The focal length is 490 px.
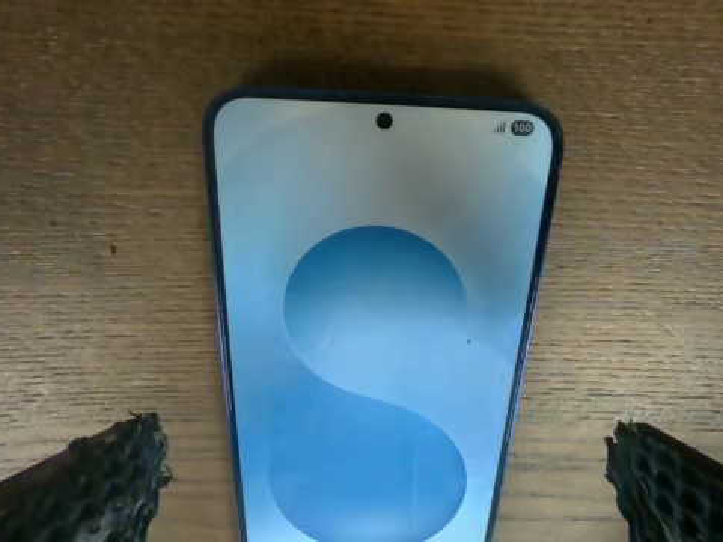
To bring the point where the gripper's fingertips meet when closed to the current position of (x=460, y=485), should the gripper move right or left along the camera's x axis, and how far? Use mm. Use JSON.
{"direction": "right", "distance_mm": 22}

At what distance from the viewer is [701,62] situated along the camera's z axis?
0.10 m

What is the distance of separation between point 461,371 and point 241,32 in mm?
93

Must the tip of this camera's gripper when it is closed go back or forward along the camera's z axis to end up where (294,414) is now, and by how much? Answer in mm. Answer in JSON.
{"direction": "forward", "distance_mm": 35}

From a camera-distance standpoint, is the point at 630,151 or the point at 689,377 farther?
the point at 689,377

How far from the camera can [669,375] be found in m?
0.13

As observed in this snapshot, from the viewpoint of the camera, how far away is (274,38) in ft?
0.35

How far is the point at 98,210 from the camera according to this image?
12.2 cm

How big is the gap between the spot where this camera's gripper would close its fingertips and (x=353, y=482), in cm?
5.0

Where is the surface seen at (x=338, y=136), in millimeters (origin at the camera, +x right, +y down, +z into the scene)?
(-5, -28, 103)

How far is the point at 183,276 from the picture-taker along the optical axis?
12.7 centimetres

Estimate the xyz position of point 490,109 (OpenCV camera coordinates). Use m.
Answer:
(0.027, -0.033, 0.099)

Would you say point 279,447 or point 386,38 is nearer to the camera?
point 386,38

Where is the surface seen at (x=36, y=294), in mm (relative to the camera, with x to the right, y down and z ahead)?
(-83, 6, 131)

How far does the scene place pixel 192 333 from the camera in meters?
0.13

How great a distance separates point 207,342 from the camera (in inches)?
5.24

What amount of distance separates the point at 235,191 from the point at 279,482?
3.25 inches

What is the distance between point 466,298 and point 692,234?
59mm

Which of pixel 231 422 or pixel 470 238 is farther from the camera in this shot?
pixel 231 422

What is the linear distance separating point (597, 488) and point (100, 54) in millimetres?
176

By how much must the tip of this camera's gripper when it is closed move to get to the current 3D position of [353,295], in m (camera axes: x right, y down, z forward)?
(-0.008, -0.028, 0.021)

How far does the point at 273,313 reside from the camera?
11.9cm

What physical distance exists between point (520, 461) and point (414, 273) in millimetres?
73

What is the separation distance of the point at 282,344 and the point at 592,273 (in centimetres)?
8.0

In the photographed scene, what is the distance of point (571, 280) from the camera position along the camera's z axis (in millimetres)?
122
